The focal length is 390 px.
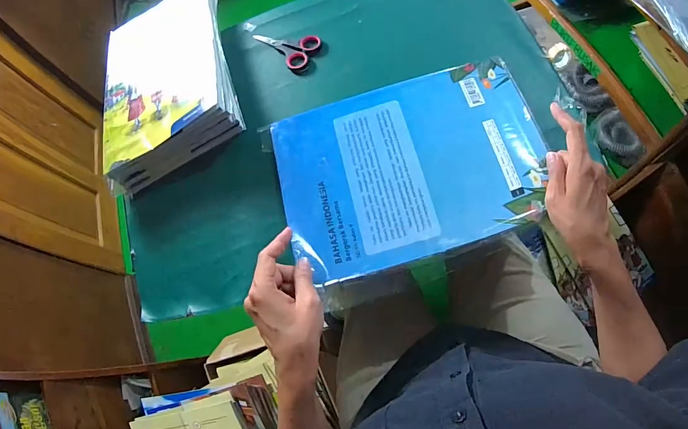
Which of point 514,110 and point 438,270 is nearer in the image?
point 514,110

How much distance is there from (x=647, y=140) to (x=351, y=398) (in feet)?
2.68

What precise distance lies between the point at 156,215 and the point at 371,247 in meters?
0.29

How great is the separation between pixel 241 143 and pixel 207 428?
1.416ft

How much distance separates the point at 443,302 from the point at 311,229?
0.29 metres

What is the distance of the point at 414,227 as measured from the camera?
40.0 cm

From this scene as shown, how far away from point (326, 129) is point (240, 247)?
0.17 m

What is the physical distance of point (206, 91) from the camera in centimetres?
44.1

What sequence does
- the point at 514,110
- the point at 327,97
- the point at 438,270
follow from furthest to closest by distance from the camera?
the point at 438,270, the point at 327,97, the point at 514,110

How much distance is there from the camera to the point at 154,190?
19.61 inches

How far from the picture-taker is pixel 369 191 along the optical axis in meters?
0.42

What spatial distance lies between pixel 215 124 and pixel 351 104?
0.558 ft

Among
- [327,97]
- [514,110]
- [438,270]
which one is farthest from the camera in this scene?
[438,270]

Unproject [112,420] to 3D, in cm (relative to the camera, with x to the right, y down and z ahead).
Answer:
(-49.5, 46.5, 65.0)

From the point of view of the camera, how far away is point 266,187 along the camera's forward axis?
1.514 ft

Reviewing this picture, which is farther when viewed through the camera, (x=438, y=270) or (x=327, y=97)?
(x=438, y=270)

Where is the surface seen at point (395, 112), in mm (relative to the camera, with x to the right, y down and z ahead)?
(59, -117, 437)

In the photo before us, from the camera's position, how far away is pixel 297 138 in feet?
1.49

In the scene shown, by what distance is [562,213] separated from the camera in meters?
0.32

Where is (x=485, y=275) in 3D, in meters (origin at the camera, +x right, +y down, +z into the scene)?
(0.213, 0.097, 0.562)

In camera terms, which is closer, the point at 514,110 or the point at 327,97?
the point at 514,110

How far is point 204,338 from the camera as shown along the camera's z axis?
3.973ft

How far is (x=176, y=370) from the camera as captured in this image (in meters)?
0.81
